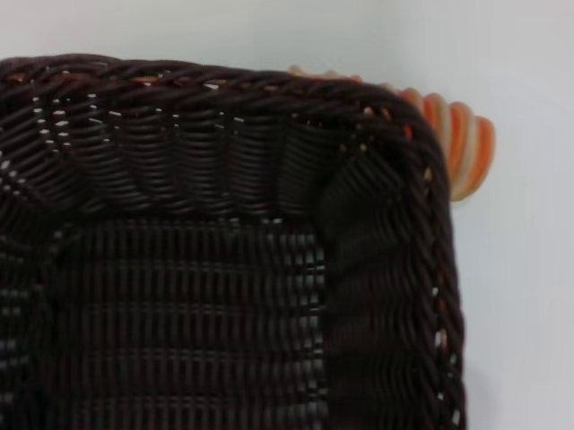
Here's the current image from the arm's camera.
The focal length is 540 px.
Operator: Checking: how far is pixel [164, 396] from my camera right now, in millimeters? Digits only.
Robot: 317
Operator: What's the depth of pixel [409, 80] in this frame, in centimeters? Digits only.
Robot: 37.1
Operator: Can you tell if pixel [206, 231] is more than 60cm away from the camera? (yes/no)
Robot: No
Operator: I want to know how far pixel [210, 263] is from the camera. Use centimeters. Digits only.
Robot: 33.4
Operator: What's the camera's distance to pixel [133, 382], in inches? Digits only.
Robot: 12.4
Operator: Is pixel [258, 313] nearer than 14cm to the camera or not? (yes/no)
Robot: No
